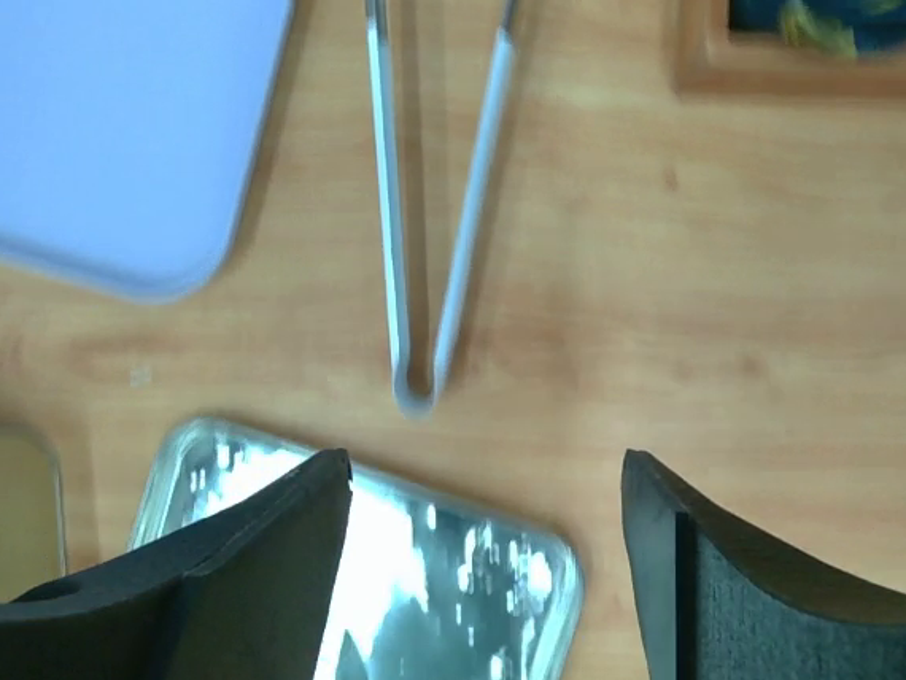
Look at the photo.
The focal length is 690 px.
(1) how much distance between gripper fingers and the lid at (x=53, y=123)
I need it in inches.
Solution: approx. 10.0in
